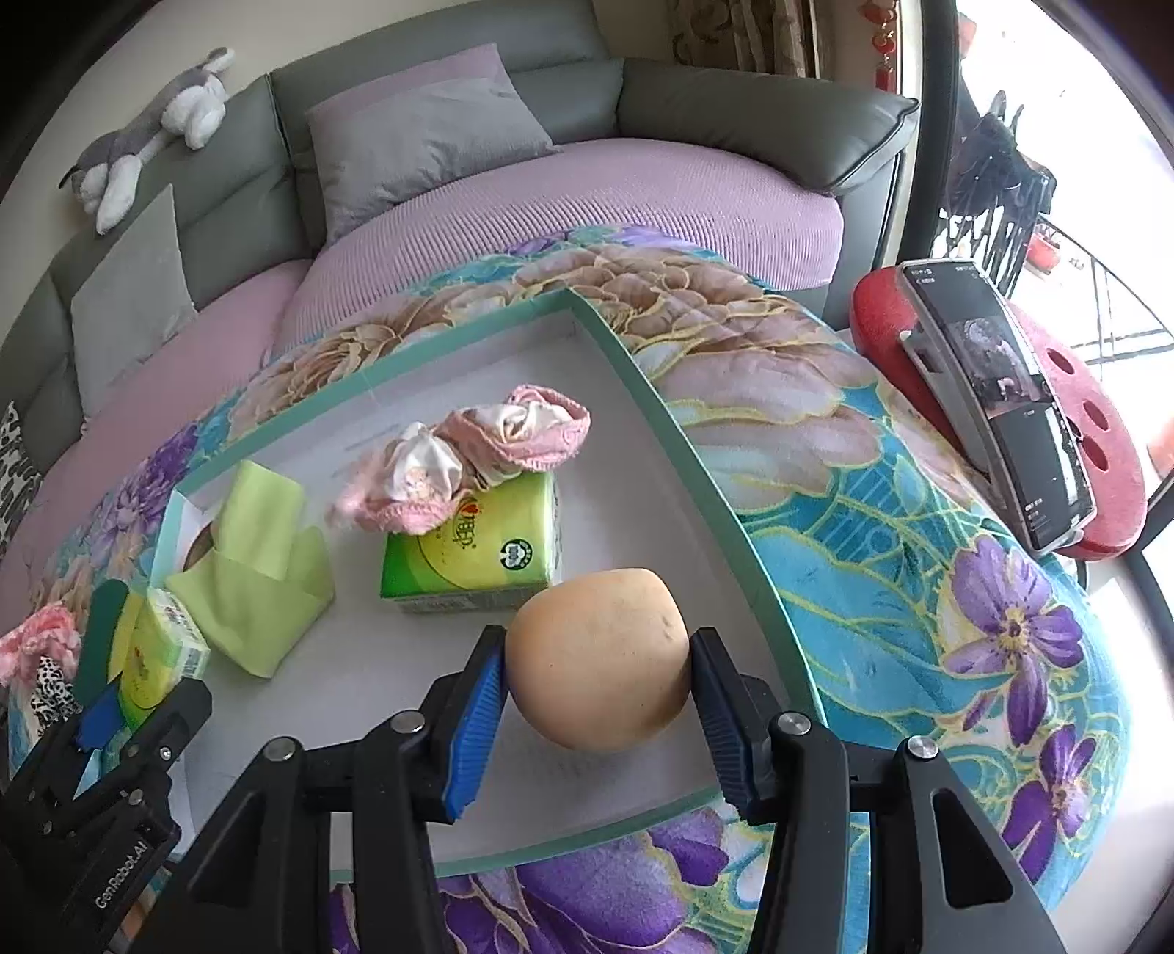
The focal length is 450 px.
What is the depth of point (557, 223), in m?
0.384
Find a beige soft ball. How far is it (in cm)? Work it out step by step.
Location: (596, 654)
Edges: (509, 686), (687, 641)
Span in the image = sqrt((687 - 509)^2 + (686 - 641)^2) = 184 px
Physical span ≈ 4.5 cm
Depth = focal length * physical span / span in the image = 450 * 4.5 / 184 = 11.0 cm
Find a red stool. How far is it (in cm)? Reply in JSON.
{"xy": [878, 316], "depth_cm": 24.4}
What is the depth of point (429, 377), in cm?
22.6
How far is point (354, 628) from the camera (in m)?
0.162
